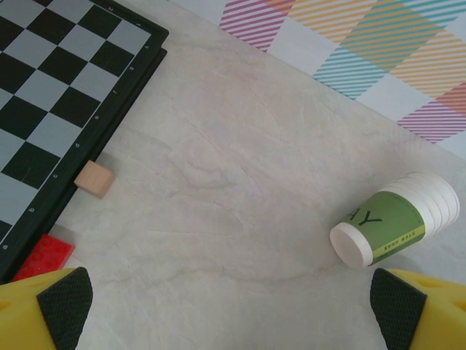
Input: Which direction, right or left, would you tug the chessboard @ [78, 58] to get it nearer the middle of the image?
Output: right
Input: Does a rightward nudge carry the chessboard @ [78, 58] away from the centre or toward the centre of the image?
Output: toward the centre
